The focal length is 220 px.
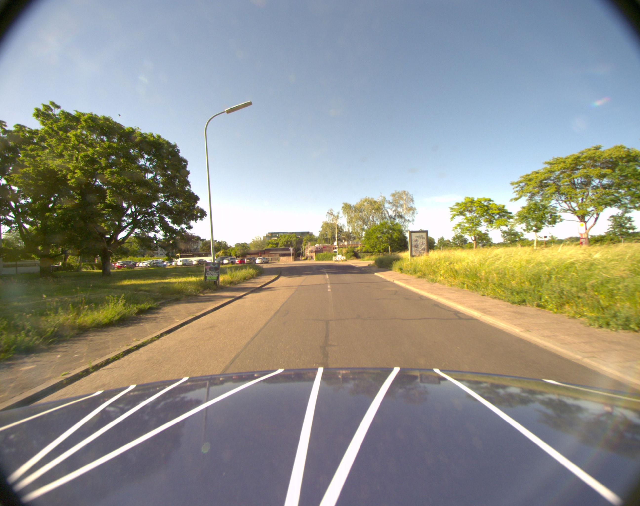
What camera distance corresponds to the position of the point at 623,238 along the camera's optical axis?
54322mm

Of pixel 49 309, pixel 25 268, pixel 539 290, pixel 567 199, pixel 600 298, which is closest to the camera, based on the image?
pixel 600 298

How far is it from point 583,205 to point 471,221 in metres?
17.2

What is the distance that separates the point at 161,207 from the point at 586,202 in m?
40.1

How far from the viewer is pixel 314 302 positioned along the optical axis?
7827 mm

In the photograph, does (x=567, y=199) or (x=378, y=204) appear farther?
(x=378, y=204)

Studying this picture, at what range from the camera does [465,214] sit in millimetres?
41904

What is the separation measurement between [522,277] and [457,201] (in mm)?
42373

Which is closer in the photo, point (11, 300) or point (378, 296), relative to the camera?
point (378, 296)

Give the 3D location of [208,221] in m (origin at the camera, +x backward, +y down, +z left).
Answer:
(-10.66, -1.61, 5.34)

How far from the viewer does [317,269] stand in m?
23.8

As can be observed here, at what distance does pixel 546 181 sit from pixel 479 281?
3271 centimetres

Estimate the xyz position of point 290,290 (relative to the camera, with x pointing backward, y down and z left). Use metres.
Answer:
(-10.70, 1.66, 1.48)

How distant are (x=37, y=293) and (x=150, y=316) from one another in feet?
31.2

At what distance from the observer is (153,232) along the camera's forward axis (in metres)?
18.4

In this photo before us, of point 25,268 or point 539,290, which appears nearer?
point 539,290

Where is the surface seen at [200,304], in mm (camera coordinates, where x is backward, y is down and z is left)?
(-8249, 1772, 4428)

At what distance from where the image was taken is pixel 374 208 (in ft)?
140

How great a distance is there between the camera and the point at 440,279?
10.8 metres

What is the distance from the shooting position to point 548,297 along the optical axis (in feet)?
17.4

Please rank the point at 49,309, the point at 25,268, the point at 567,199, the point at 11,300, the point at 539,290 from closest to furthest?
the point at 539,290, the point at 49,309, the point at 11,300, the point at 567,199, the point at 25,268

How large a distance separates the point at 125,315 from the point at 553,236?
9199 cm

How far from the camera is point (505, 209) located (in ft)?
124
